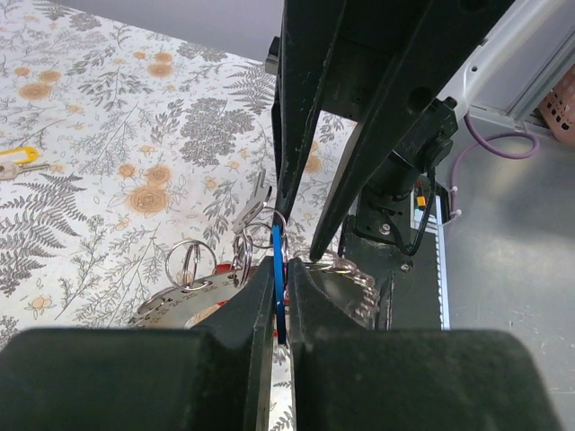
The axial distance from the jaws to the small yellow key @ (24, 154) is 10 inches.
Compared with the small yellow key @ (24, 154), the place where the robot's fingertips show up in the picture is lower.
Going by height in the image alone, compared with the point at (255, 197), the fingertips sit lower.
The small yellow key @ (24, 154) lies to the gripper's left.
